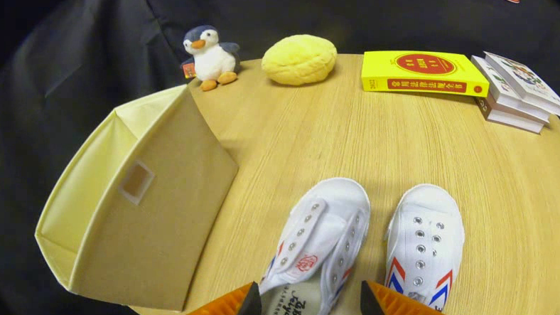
| the surface at x=282, y=67 depth estimate | 460 mm. |
| camera range to the toy penguin at x=211, y=57 | 569 mm. |
| the wooden table at x=506, y=212/the yellow cushion at x=299, y=60 farther from lens | The yellow cushion. |
| the surface at x=196, y=113 depth from viewpoint | 265 mm. |
| farther-by the yellow book at x=423, y=73 vs the storage box at x=143, y=212 | 172 mm. |
| the surface at x=310, y=171 depth from viewpoint | 336 mm. |
| the surface at x=264, y=91 observed depth | 537 mm. |
